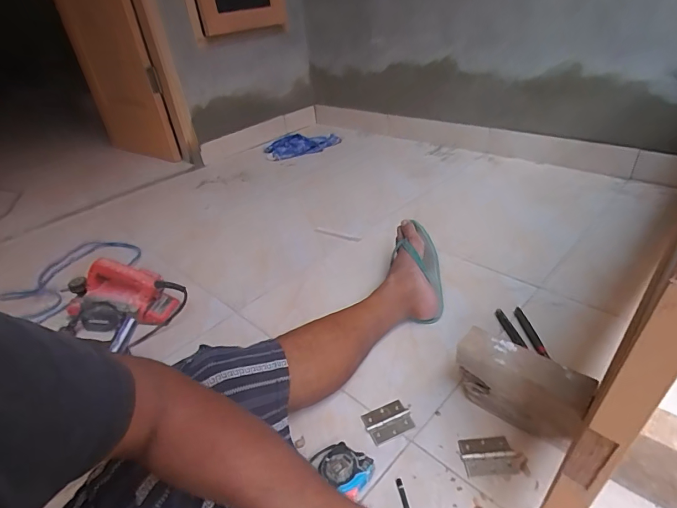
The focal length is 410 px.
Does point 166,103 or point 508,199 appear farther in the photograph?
point 166,103

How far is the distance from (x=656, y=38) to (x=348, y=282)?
43.24 inches

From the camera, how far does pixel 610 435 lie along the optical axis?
0.359 meters

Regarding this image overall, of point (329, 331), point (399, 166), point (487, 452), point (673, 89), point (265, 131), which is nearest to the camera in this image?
point (487, 452)

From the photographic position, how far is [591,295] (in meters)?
0.944

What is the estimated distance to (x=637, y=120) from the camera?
1.275m

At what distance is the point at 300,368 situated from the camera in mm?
671

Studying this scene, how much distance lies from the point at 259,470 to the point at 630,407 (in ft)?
1.029

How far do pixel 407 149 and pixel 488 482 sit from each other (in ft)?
4.656

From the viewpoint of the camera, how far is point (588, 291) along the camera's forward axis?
950 millimetres

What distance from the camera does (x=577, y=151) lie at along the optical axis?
1440 mm

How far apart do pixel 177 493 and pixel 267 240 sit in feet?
2.779

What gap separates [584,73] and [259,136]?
4.589 feet

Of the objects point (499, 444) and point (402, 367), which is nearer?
point (499, 444)

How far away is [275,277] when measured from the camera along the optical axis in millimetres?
1072

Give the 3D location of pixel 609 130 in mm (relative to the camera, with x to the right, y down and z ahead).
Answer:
(889, -406, 1345)

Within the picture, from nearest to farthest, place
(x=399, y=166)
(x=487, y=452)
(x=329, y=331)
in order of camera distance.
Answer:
(x=487, y=452)
(x=329, y=331)
(x=399, y=166)

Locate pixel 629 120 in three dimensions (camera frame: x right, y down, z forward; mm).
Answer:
(914, -418, 1288)

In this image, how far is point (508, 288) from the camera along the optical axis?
0.933 meters

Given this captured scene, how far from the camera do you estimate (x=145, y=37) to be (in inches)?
75.53

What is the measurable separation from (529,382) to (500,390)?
0.065 m

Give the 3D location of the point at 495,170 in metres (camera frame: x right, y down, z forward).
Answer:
(0.547, -0.289, 1.424)

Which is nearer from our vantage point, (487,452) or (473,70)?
(487,452)
